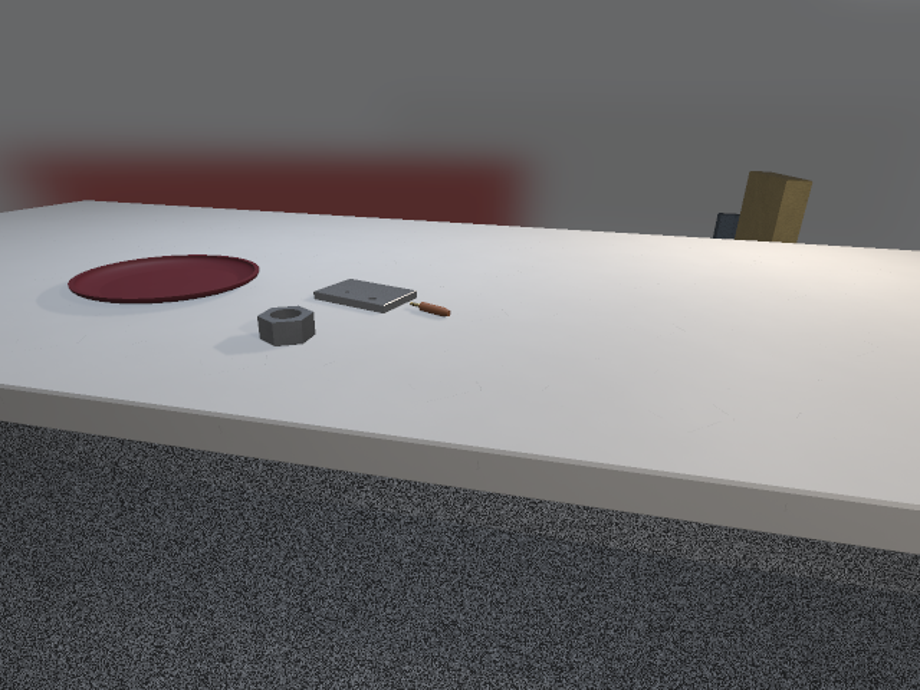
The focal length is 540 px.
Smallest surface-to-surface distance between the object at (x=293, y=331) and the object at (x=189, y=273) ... 4.1 inches
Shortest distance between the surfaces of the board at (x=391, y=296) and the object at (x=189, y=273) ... 2.9 inches
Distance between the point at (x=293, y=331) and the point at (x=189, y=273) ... 10.3 inches
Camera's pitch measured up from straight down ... 68°
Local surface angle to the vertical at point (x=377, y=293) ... 89°
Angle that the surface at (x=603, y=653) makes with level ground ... 0°
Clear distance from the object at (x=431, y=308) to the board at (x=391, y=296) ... 0.5 inches
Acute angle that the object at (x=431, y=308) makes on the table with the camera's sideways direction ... 36°
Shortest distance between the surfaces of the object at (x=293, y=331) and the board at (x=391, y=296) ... 2.7 inches
